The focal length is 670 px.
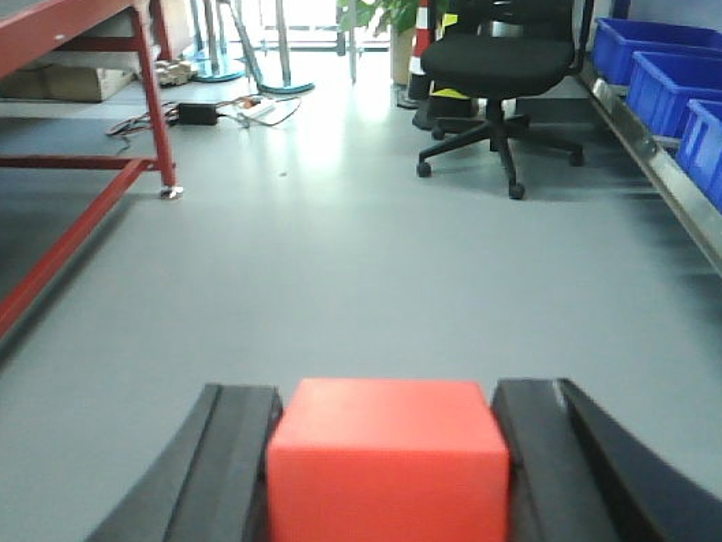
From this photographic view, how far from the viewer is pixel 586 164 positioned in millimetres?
2544

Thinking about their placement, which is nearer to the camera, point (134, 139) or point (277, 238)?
point (277, 238)

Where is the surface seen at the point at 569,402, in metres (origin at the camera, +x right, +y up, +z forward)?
(0.031, -0.020, 0.102)

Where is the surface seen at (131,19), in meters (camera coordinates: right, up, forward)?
(-0.709, 0.780, 2.100)

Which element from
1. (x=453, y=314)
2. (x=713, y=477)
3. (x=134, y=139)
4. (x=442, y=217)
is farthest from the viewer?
(x=134, y=139)

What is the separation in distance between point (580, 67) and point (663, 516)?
2544mm

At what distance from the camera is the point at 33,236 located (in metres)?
2.242

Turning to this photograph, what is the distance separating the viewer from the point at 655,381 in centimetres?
157.5

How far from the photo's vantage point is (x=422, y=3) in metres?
3.003

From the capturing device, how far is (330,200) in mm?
2397

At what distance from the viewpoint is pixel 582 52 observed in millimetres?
2343

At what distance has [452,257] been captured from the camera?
6.730 ft

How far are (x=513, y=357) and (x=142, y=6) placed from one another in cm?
154.6

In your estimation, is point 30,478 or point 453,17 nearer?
point 30,478

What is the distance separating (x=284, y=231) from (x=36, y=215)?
880 millimetres

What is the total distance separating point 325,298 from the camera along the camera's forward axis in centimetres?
190.2

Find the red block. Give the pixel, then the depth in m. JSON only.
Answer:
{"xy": [389, 497], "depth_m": 0.090}

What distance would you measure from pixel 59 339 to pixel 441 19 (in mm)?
2083
